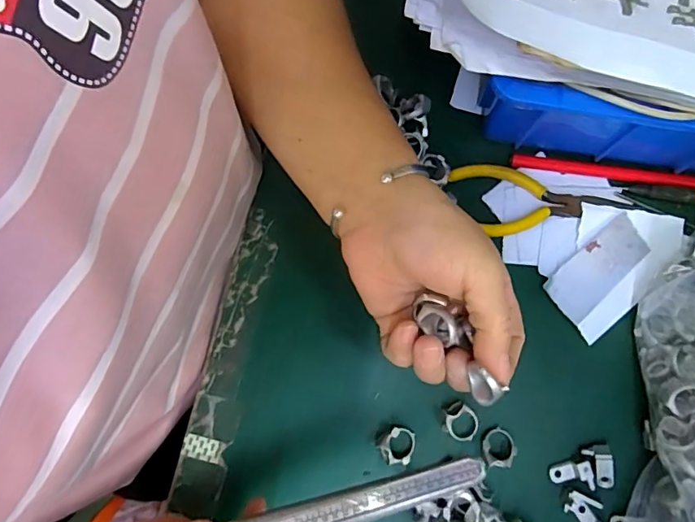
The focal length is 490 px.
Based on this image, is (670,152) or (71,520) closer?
(670,152)

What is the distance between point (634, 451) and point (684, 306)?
9.4 centimetres

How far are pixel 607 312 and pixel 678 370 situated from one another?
51 mm

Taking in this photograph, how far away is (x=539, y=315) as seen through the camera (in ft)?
1.007

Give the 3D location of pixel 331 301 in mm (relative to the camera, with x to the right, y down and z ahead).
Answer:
(-10, 25, 322)

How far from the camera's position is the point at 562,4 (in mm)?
219

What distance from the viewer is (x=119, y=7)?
0.166 metres

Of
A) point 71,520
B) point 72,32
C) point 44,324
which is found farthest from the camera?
point 71,520

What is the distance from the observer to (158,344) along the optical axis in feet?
0.852

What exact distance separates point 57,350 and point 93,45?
113mm

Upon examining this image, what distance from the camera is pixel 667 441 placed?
0.268 m

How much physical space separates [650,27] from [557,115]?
0.073 m

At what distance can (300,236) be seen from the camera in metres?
0.326

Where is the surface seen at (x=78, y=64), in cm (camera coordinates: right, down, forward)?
(-8.4, -6.2, 15.7)

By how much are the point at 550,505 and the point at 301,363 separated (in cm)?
17.4

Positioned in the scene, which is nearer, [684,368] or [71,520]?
[684,368]

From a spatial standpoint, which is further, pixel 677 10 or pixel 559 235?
pixel 559 235

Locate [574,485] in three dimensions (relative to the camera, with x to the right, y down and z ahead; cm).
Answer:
(13.7, 13.4, 29.2)

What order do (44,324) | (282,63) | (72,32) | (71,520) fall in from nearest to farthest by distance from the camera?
(72,32)
(44,324)
(282,63)
(71,520)

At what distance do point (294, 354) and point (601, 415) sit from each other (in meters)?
0.196

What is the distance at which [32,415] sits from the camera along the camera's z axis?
0.670ft

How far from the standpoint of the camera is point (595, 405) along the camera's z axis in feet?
0.989

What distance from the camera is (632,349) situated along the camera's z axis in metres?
0.303
